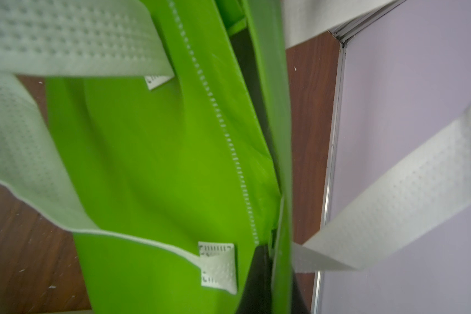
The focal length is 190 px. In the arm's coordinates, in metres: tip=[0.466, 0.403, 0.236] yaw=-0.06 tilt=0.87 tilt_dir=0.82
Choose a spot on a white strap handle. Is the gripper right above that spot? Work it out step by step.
White strap handle: at (441, 178)
Going straight down, the gripper lands at: (248, 249)
Offset right in the picture ≈ 0.031 m
Offset up in the picture ≈ 0.036 m
Picture right, in the arm's axes = (cos(yaw), sin(yaw)) = (cos(-0.06), sin(-0.06)) = (0.998, -0.060)
Picture up, in the arm's axes = (-sin(yaw), cos(yaw)) = (0.060, 0.998)
Move = offset right · picture right + offset up · picture up = 0.031 · (0.998, -0.060) + 0.036 · (0.060, 0.998) = (0.033, 0.034) m
New position = tip + move = (0.466, 0.403) + (0.033, 0.034) = (0.499, 0.437) m
Distance to move = √(0.033² + 0.034²) = 0.047 m
Lined up (within 0.02 m)? 0.047 ≥ 0.02, so no
